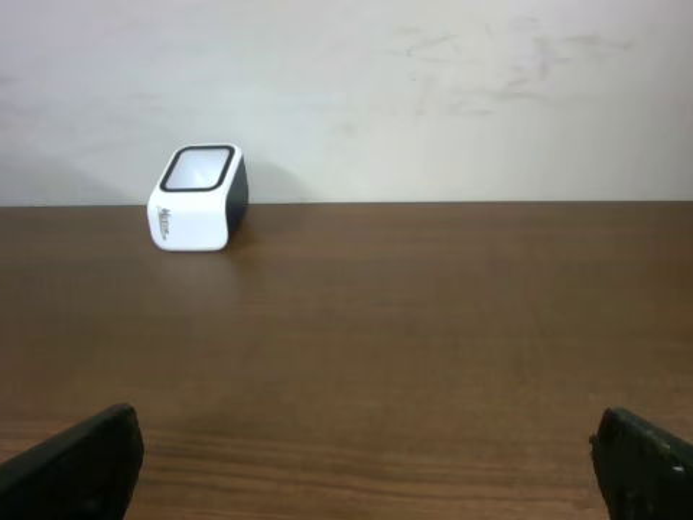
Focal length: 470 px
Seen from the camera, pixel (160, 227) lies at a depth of 52.9 cm.
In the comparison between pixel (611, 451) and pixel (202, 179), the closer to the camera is pixel (611, 451).
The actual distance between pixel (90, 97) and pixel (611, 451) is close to 70.0 cm.
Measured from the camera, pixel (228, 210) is 52.9 cm away.
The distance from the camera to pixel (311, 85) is 57.5 cm.
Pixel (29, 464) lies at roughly 6.9 cm from the camera.
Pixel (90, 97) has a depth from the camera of 61.8 cm.
